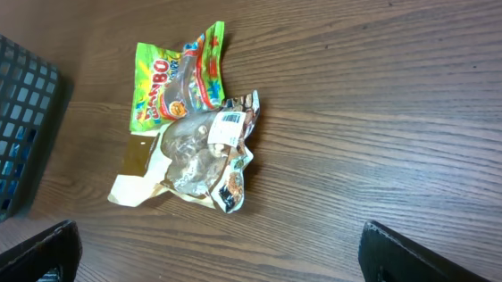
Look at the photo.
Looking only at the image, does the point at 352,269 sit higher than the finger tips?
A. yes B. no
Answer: B
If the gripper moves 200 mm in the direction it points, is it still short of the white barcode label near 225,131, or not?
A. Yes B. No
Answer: A
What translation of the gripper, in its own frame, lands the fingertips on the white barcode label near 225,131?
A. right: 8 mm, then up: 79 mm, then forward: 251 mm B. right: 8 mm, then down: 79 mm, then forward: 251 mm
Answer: B
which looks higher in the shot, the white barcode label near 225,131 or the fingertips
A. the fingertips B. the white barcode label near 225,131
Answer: B
